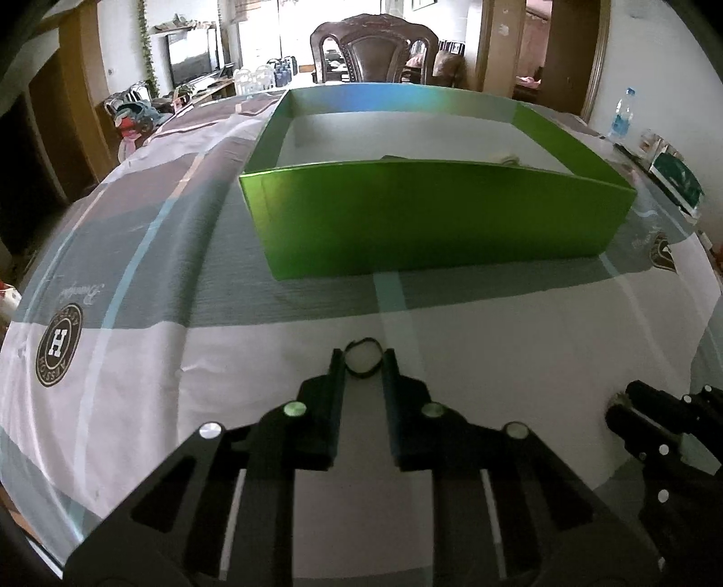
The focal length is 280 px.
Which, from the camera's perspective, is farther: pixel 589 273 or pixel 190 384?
pixel 589 273

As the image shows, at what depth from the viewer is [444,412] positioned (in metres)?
0.07

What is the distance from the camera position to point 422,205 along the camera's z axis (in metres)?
0.13

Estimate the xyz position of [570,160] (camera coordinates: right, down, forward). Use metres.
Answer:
(0.210, -0.127, 0.200)

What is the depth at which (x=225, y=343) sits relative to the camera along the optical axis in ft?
0.45

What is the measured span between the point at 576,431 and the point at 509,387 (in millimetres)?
53

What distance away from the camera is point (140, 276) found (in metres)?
0.17

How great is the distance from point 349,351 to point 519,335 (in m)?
0.10

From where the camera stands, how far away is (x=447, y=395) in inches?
4.76

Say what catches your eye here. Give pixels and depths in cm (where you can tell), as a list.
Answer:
- thin dark ring (364,358)
- open green cardboard box (434,217): 13.7 cm

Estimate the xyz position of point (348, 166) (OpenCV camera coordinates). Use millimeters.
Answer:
(-6, -50, 109)

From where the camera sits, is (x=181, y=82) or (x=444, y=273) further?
(x=181, y=82)

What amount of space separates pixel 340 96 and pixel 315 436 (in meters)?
0.30

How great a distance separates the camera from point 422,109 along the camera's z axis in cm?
26.4

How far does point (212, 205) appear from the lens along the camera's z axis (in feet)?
0.71

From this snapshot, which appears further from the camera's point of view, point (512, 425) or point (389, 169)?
point (389, 169)

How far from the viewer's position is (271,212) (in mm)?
123

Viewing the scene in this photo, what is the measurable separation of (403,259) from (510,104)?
0.927ft
